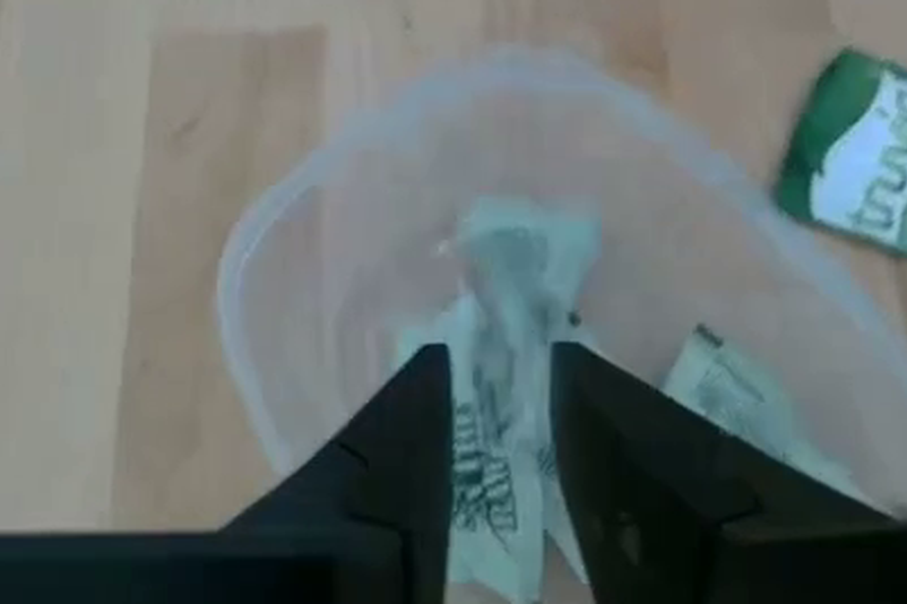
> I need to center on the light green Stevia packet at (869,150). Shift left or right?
Right, I think.
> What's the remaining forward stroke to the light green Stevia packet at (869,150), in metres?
Still 0.081 metres.
